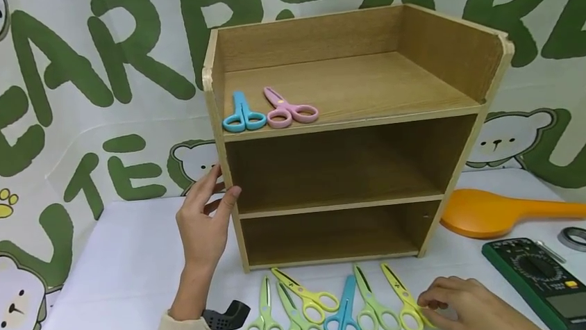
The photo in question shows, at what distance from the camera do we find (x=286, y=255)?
57.1 centimetres

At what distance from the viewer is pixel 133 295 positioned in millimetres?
516

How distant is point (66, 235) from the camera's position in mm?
583

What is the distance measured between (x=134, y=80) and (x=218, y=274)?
1.426 ft

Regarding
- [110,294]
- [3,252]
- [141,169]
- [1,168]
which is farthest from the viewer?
[141,169]

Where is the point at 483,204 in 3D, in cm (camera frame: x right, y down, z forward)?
(36.4, 8.8, 68.8)

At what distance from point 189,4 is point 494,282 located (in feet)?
2.289

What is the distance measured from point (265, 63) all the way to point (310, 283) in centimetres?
43.8

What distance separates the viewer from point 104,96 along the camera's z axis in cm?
59.5

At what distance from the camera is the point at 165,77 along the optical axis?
58.8cm

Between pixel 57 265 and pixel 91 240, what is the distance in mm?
89

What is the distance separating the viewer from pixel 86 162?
24.61 inches

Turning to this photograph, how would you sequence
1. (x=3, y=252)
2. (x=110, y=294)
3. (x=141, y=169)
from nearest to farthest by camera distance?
(x=3, y=252)
(x=110, y=294)
(x=141, y=169)

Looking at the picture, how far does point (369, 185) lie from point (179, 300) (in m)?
0.340

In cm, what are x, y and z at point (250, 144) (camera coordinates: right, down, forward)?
(-8.7, -4.4, 63.7)

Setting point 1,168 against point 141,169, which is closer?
point 1,168

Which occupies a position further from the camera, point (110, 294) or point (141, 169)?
point (141, 169)

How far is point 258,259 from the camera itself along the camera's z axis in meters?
0.564

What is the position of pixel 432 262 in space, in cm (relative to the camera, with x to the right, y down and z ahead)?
(23.8, 19.1, 59.2)

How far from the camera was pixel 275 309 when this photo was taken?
1.653ft

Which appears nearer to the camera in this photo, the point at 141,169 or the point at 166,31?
the point at 166,31

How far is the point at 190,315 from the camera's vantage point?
356mm

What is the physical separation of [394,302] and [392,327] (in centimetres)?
4.2
